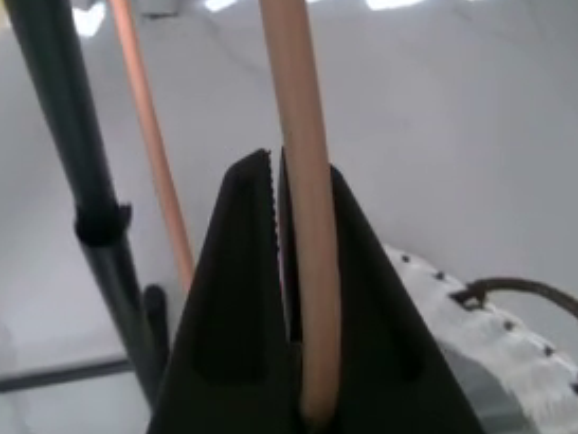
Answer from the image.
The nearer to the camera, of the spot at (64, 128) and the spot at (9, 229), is the spot at (64, 128).
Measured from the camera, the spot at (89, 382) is 1017 mm away.
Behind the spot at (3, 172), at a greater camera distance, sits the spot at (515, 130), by 182 mm.
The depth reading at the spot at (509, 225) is 1226 mm.
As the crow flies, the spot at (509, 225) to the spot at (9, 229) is 848 mm.
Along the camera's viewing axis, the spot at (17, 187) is 1120 mm out.
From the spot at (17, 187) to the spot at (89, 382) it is 354 mm.
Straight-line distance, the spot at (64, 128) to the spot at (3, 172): 930 mm.
